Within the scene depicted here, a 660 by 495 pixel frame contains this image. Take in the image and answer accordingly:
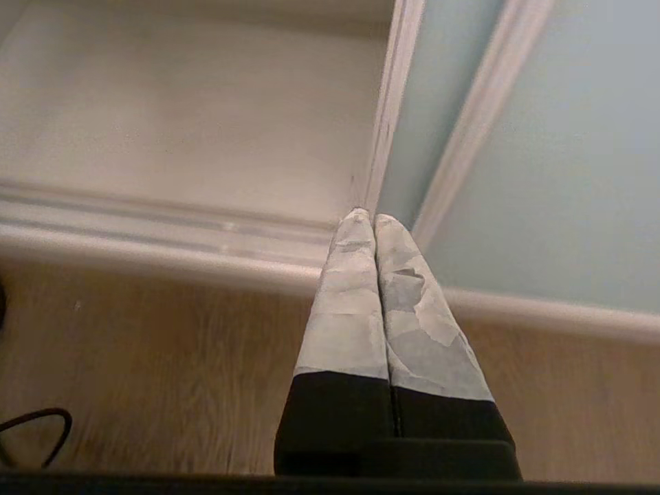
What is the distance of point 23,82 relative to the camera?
843 mm

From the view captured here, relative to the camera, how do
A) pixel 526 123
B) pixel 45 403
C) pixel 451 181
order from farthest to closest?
pixel 45 403, pixel 451 181, pixel 526 123

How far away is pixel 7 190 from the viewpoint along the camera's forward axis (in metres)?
0.751

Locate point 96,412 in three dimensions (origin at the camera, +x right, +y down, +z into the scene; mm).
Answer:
(-363, 256, 677)

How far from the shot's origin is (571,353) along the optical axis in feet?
2.506

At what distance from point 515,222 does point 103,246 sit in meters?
0.626

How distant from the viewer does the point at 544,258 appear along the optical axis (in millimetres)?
572

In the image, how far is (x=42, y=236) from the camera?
725mm

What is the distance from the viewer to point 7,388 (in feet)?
2.240

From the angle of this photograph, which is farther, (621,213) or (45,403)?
(45,403)

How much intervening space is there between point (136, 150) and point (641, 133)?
746mm

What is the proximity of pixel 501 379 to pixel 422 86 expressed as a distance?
1.799ft

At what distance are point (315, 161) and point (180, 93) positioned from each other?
30.3cm

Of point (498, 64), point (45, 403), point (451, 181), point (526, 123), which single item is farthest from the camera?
point (45, 403)

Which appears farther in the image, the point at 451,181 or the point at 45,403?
the point at 45,403

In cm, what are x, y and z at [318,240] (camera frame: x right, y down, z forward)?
(-1.9, -1.1, 73.9)

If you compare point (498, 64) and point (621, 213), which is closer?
point (498, 64)

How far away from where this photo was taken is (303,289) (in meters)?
0.760

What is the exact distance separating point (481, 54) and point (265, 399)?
57.6 centimetres

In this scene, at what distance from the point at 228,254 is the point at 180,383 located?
21.9cm

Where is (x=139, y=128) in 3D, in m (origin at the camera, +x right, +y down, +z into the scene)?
(-0.352, -0.220, 0.810)

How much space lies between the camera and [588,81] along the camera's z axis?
1.061ft

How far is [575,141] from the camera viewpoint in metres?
0.380
